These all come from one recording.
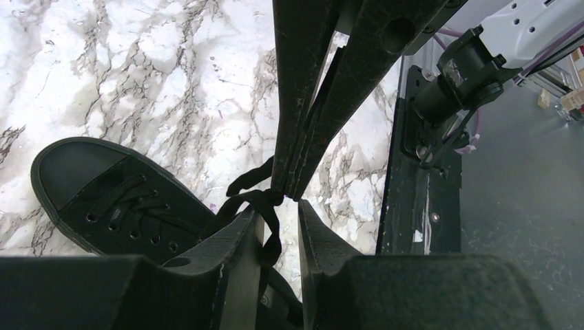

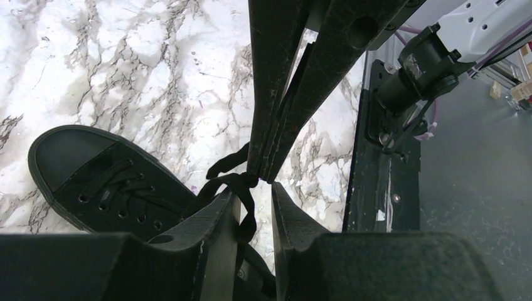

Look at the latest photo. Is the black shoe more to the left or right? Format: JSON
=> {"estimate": "left"}
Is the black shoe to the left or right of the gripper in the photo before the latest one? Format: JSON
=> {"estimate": "left"}
